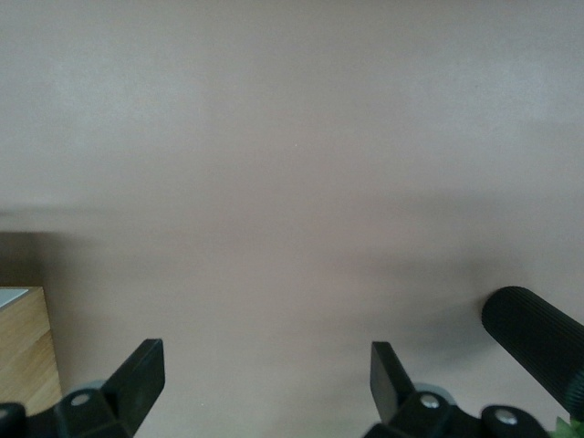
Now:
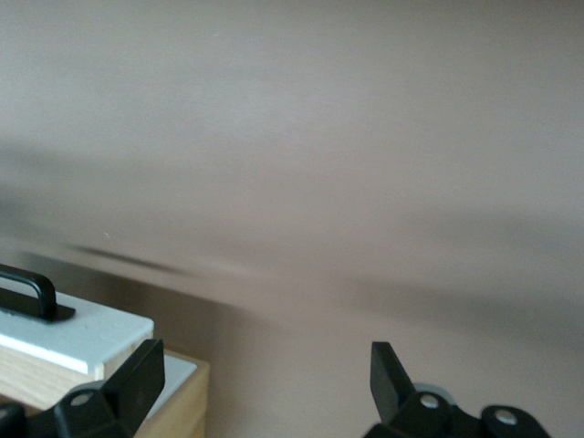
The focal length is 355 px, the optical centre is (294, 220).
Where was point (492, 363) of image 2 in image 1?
[244, 227]
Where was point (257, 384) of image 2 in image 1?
[87, 292]
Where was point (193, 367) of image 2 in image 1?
[25, 291]
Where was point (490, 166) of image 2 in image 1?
[206, 87]
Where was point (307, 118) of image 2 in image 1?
[69, 66]
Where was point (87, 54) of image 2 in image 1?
out of view
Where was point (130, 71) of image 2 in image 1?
out of view
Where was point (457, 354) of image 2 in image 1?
[221, 227]
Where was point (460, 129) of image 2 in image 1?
[180, 62]
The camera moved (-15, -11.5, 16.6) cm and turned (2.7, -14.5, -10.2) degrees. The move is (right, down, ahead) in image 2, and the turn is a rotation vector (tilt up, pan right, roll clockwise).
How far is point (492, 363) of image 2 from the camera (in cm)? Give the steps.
Same point in image 1: (244, 227)
Lens distortion: small
Corrected for the turn = (244, 227) rotated by (-2.7, 14.5, 10.2) degrees = (332, 243)
Parallax in x = 332 - 492 = -160 px
Pixels from centre = 332 - 294 = 38 px
Depth = (focal length · move right - pixels from centre · move ahead) / parallax = (355 · (-15) - 38 · 16.6) / (-160) = (-5325 - 630.8) / (-160) = -5955.8 / (-160) = 37.2 cm
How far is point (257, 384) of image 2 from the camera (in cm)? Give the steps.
Same point in image 1: (87, 292)
Lens distortion: small
Corrected for the turn = (87, 292) rotated by (-2.7, 14.5, 10.2) degrees = (183, 274)
Parallax in y = 274 - 384 = -110 px
Pixels from centre = 274 - 220 = 54 px
Depth = (focal length · move down - pixels from centre · move ahead) / parallax = (355 · (-11.5) - 54 · 16.6) / (-110) = (-4082.5 - 896.4) / (-110) = -4978.9 / (-110) = 45.3 cm
